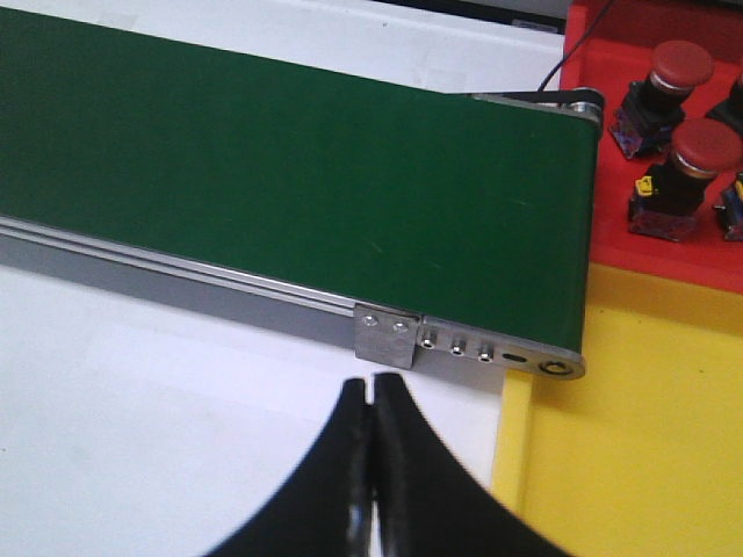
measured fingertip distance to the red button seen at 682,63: 35 cm
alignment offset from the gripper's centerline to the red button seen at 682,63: 19 cm to the right / 6 cm up
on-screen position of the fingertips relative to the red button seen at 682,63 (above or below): below
